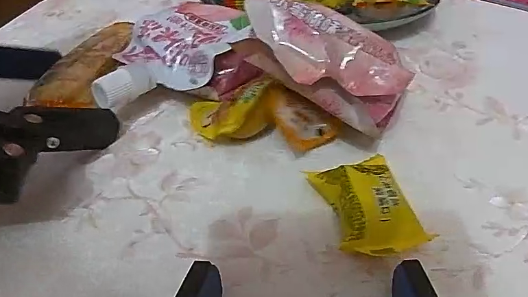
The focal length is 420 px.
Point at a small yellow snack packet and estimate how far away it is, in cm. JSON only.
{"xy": [378, 222], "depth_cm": 12.7}
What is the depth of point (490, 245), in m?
0.14
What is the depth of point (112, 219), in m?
0.15
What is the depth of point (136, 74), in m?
0.18
